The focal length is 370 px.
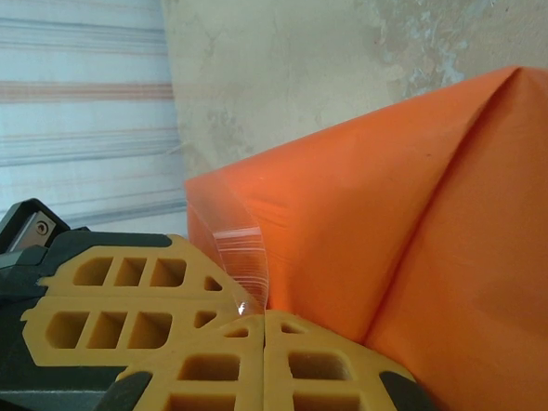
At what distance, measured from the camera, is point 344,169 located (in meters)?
0.07

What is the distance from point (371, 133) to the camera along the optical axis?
67mm

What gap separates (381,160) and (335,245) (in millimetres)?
21

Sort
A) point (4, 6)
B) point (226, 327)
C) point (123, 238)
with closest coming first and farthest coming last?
point (226, 327)
point (123, 238)
point (4, 6)

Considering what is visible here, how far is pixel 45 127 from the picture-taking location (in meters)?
0.60

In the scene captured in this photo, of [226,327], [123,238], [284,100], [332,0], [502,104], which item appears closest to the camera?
[502,104]

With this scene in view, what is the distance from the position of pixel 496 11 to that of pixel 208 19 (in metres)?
0.39

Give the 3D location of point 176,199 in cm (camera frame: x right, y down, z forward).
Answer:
(-19.2, -1.2, 71.2)

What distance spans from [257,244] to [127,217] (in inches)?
24.63

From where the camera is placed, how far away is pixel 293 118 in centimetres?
34.8

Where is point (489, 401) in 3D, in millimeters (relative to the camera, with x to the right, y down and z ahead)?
(32, 29, 54)

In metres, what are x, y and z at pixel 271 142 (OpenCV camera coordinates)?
(-0.003, -0.067, 0.389)

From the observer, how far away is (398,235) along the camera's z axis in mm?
63

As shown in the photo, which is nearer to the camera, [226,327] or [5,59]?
[226,327]

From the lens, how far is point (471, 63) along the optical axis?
7.75 inches

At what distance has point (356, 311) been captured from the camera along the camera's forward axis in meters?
0.07

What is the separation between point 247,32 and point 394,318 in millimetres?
395

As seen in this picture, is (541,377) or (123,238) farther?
(123,238)

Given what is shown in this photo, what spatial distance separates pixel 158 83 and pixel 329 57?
496 mm

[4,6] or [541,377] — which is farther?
[4,6]

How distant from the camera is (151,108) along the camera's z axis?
27.12 inches

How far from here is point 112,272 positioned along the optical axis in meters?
0.11

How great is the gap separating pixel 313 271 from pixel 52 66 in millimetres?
700
